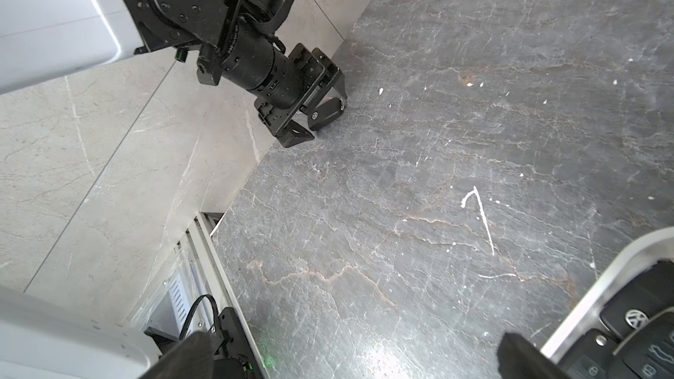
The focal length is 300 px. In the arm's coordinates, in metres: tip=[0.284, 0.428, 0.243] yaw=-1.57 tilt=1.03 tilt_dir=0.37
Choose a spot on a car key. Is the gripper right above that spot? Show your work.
Car key: pixel (663, 286)
Spot straight below the gripper: (487, 339)
Error right in the image ≈ 0.128 m
Error up in the image ≈ 0.034 m
Image right, in the arm's axes = (cos(yaw), sin(yaw)) = (cos(-1.57), sin(-1.57)) = (0.001, -1.000)
Image up, in the arm's axes = (-sin(yaw), cos(yaw)) = (1.000, 0.001)
Move = error right × image right + error up × image up = 0.128 × (0.001, -1.000) + 0.034 × (1.000, 0.001) = (0.034, -0.128) m
New position = tip + move = (0.284, 0.428) + (0.034, -0.128) = (0.318, 0.300) m
Distance to move = √(0.034² + (-0.128)²) = 0.132 m
Lined up (within 0.02 m)? 0.132 ≥ 0.02, so no
